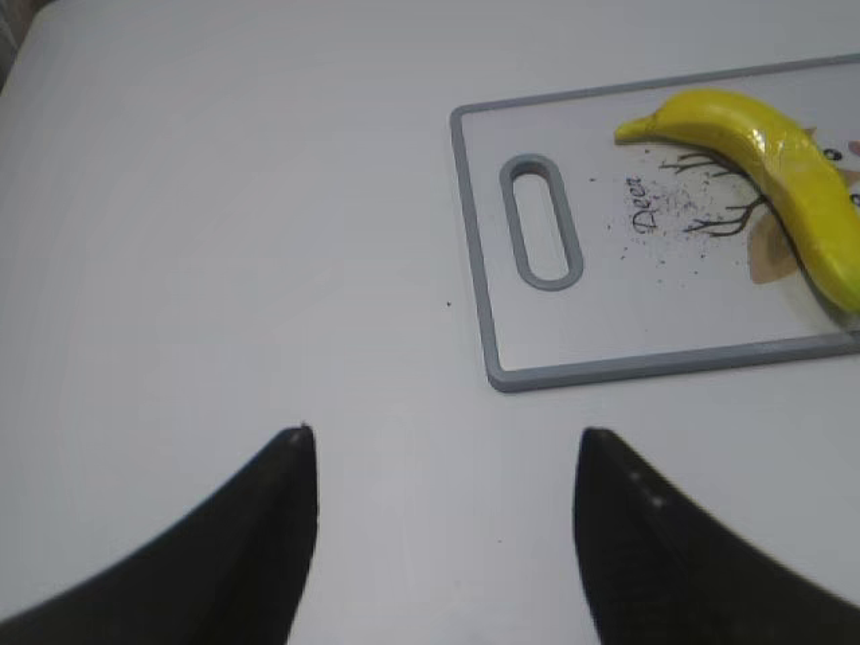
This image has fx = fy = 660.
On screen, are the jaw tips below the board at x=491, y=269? Yes.
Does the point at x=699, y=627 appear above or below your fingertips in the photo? The point at x=699, y=627 appears below the fingertips in the photo.
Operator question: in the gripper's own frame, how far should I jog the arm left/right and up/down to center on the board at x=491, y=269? The alignment correction needed for the board at x=491, y=269 in the gripper's frame is 32 mm to the right and 51 mm down.
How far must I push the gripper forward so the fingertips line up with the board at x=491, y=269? In the pointing direction, the distance still to close between the jaws and the board at x=491, y=269 is 288 mm.
